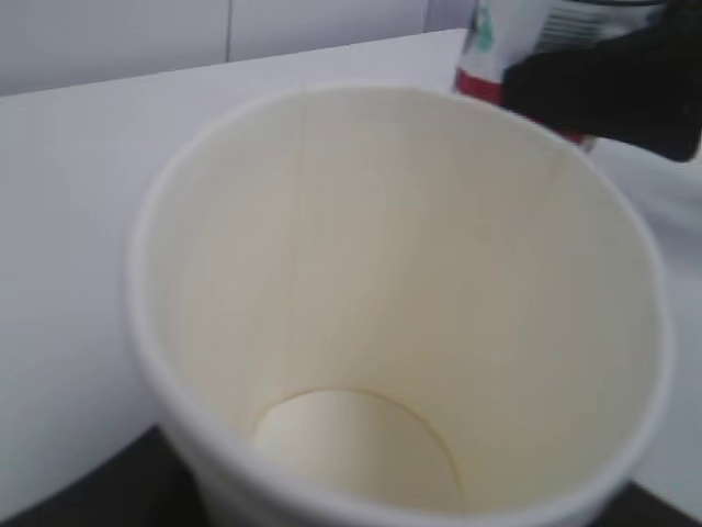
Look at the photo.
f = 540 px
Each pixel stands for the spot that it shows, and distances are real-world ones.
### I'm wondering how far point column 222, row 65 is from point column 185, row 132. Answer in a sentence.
In the real scene, point column 185, row 132 and point column 222, row 65 are separated by 0.134 meters, point to point.

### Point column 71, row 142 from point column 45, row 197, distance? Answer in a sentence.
Point column 45, row 197 lies at a distance from point column 71, row 142 of about 0.057 meters.

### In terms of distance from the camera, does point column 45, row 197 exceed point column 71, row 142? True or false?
false

